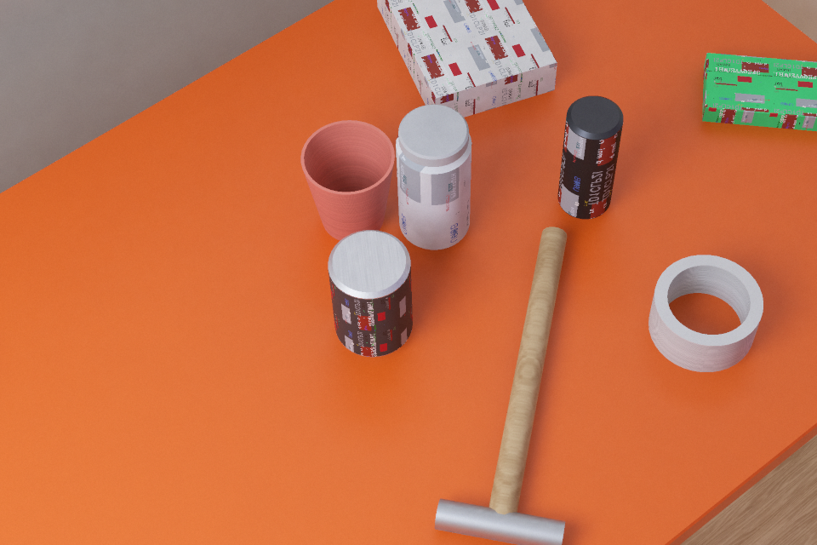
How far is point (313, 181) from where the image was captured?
4.532ft

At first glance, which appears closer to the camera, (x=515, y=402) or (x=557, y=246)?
(x=515, y=402)

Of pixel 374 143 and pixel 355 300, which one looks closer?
pixel 355 300

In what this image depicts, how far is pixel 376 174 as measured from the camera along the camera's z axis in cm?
145.6

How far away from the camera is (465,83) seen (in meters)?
1.513

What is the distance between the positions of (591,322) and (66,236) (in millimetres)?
526

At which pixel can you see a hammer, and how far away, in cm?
[518, 422], 131.9 cm

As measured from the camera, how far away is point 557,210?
147.8 centimetres

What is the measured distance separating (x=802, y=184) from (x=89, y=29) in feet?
2.678

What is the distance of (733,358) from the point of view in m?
1.361

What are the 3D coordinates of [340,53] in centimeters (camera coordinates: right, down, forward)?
(-7.3, -23.7, 159.9)

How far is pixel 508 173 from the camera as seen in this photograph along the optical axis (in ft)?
4.937

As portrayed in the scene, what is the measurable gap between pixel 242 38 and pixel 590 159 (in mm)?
662

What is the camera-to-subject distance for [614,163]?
4.627ft

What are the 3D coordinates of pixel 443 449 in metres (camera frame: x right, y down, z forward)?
(0.032, 0.160, 1.334)

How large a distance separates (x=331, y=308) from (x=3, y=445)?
0.328 meters

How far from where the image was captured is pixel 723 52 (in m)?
1.589

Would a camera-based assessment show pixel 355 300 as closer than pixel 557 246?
Yes
